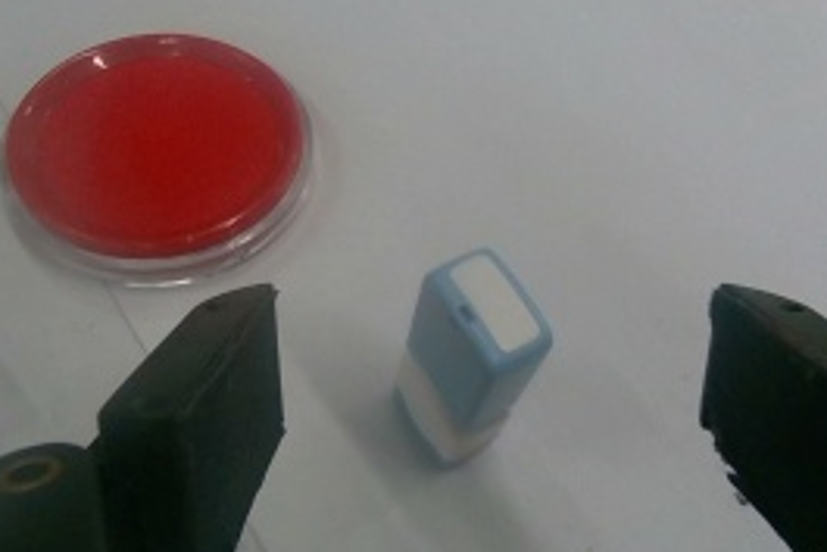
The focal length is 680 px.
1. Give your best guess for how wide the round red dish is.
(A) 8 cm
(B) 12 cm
(A)
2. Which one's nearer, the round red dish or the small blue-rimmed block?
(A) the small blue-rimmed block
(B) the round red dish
(A)
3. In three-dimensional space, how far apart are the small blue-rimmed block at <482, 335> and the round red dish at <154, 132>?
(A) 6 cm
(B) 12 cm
(B)
